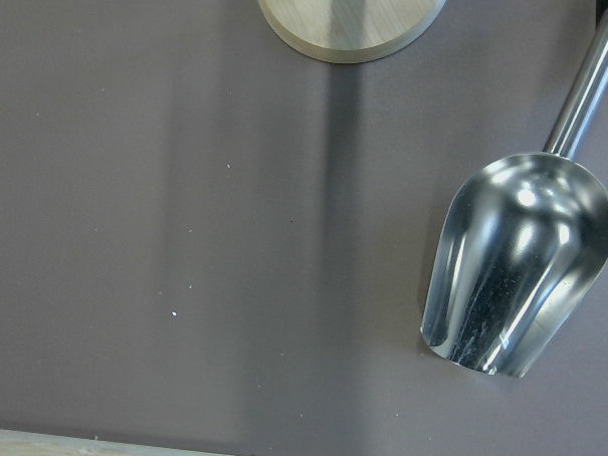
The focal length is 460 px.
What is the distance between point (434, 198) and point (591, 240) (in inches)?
3.98

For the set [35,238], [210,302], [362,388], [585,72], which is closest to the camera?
[585,72]

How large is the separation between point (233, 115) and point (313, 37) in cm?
8.3

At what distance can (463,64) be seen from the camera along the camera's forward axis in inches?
13.39

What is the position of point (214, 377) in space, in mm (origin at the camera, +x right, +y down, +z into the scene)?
(-66, 111, 345)

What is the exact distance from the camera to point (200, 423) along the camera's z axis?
0.34 meters

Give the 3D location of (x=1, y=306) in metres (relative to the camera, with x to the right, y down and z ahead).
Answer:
(-0.244, 0.064, 0.375)

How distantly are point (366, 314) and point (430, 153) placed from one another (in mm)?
126

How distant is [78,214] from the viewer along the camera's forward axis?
37.2cm

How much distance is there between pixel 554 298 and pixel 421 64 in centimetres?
18.8

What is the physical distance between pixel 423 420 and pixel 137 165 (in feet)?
0.94

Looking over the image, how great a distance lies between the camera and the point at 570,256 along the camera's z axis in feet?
0.94

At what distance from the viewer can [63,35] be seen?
38.9 centimetres

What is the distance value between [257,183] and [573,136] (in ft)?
0.70

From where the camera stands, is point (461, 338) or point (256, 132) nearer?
point (461, 338)

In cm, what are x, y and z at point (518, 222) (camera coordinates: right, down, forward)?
(13.8, -0.4, 29.9)

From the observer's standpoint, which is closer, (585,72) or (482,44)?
(585,72)

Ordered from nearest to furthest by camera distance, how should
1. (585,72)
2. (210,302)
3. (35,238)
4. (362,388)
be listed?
(585,72), (362,388), (210,302), (35,238)

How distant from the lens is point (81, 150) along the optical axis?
1.237 ft

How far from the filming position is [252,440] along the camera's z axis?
336mm

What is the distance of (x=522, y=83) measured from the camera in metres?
0.33

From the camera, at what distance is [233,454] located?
33.7cm

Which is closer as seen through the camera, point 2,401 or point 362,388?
point 362,388
